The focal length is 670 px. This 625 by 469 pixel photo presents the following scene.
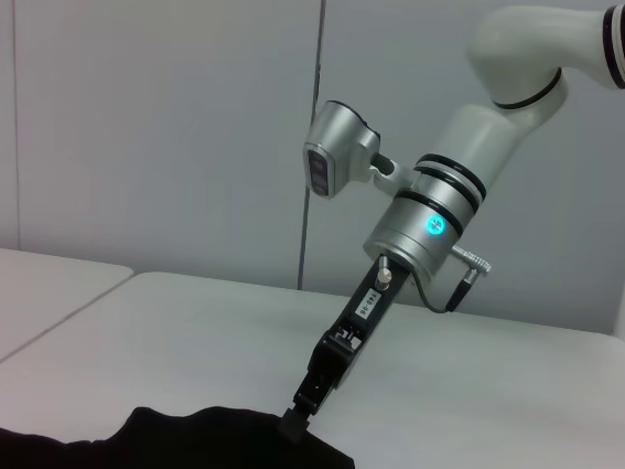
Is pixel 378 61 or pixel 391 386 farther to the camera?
pixel 378 61

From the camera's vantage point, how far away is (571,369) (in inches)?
25.78

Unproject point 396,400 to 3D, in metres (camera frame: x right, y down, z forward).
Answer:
(0.070, 0.139, 0.563)

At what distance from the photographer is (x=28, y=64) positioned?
0.806 metres

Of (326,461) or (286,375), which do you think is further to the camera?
(286,375)

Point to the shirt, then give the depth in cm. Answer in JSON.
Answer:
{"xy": [182, 455], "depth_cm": 45.0}

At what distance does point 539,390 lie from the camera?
0.604 metres

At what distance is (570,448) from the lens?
1.682 feet

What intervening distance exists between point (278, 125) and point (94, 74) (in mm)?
227

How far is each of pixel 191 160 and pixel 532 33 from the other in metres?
0.464

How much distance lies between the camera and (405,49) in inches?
29.21

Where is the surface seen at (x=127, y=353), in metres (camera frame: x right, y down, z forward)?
(-0.166, 0.107, 0.604)

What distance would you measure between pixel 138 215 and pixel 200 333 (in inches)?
9.48

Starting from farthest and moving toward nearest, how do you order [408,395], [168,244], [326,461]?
1. [168,244]
2. [408,395]
3. [326,461]

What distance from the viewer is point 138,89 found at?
79.7 centimetres

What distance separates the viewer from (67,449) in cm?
44.3

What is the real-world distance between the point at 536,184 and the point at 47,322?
536 mm

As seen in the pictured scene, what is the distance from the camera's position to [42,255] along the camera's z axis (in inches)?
33.48
